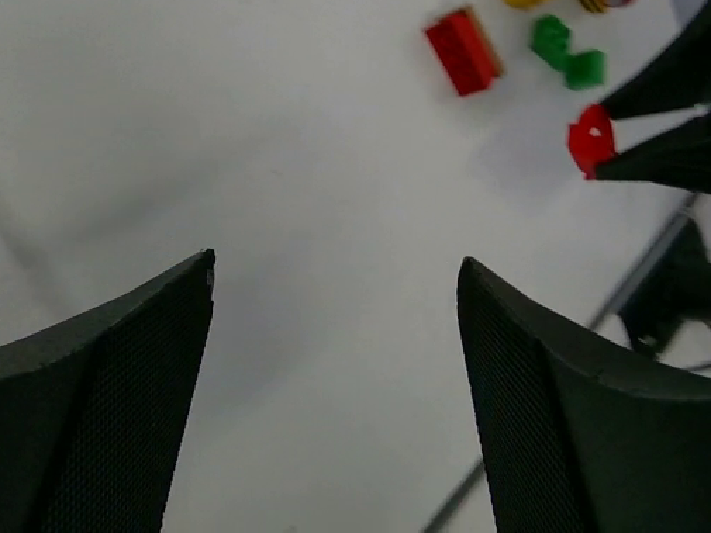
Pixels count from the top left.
Input: Would it be wrong to say the green lego seen at [565, 52] is in the right half of the picture?
[1] yes [2] no
Output: 2
Input: If the gripper slid straight sideways into the green lego seen at [565, 52], which side of the green lego seen at [565, 52], as the camera sees it, would take the hit, right or left?
[1] left [2] right
Output: 1
Input: After a horizontal flip (left swapped with right), which half of the image would the red brick seen at [465, 51] be in, right or left?
[1] right [2] left
Output: 2
Input: If I flick the red brick seen at [465, 51] sideways toward whichever left-or-right border of the image is closest, does it go right or left?
[1] right [2] left
Output: 1
